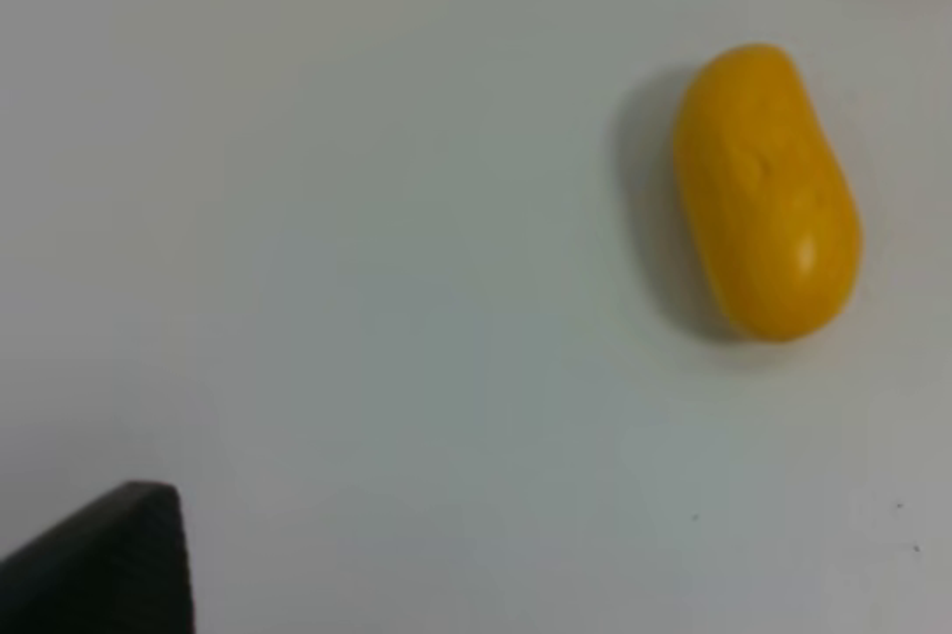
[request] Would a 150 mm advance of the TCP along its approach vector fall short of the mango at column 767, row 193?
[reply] yes
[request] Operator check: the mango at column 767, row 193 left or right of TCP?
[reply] Confirmed: right.
